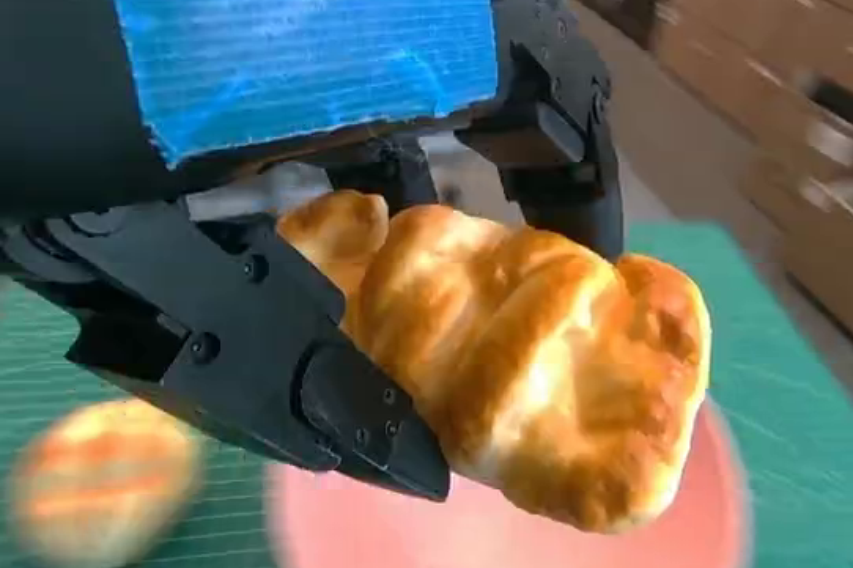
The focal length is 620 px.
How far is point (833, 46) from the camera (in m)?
1.689
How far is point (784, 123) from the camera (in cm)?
166.2
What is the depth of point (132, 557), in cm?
28.7
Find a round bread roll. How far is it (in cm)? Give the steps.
Location: (99, 486)
Edge pixels: (44, 431), (159, 534)
Size in pixels = sqrt((159 - 44)^2 + (534 - 431)^2) = 154 px
Real size ≈ 7.6 cm
Distance = focal length * real size / size in pixels = 620 * 7.6 / 154 = 30.6 cm
